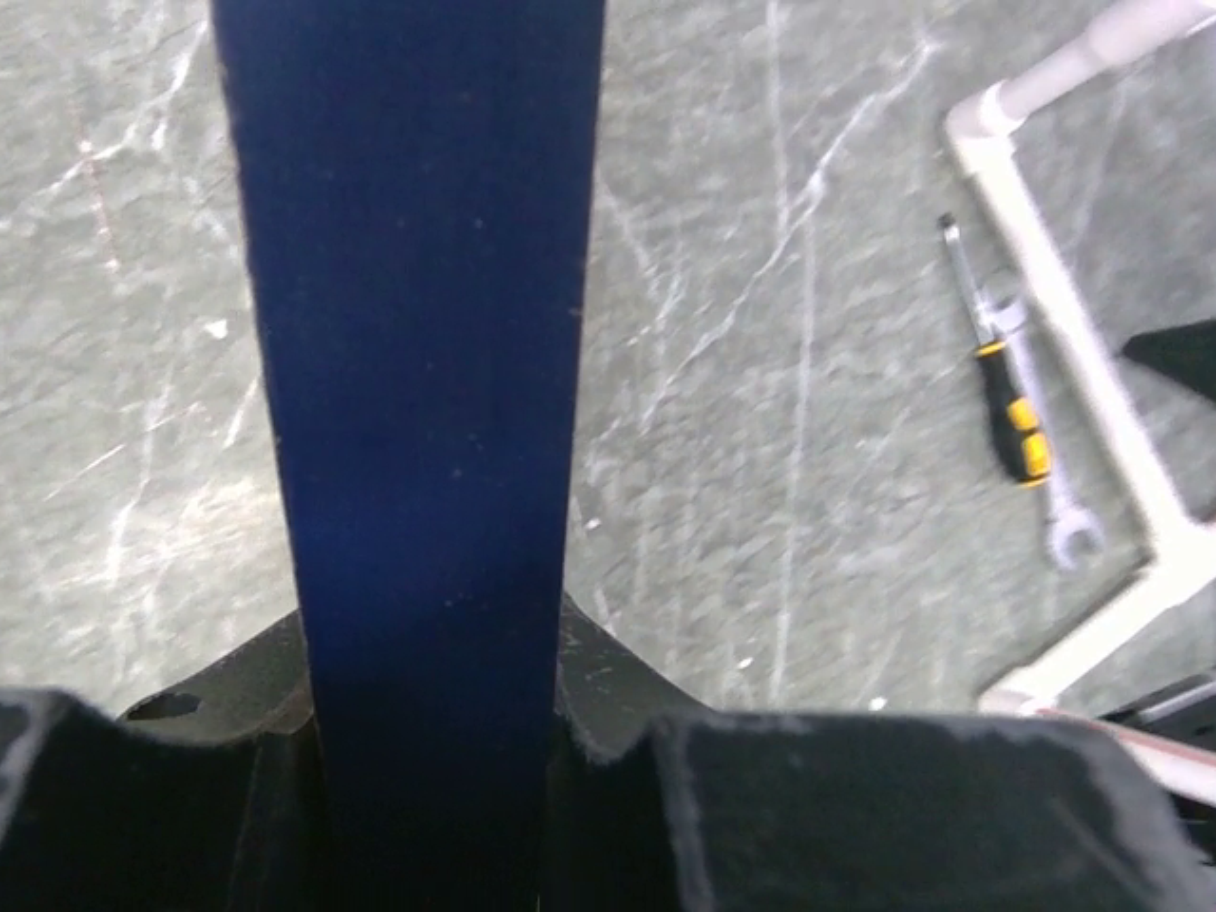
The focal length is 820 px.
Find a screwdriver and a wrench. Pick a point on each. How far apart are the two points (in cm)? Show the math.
Screwdriver: at (1013, 422), depth: about 57.0 cm
Wrench: at (1074, 532), depth: about 59.8 cm
Gap in the image plane: about 10.2 cm
Depth gap = 59.8 - 57.0 = 2.8 cm
Straight-line distance = sqrt(gap in the image plane^2 + depth gap^2) = sqrt(10.2^2 + 2.8^2) = 10.6 cm
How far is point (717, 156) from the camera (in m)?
0.550
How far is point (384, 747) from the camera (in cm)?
7.8
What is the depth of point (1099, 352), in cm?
57.9
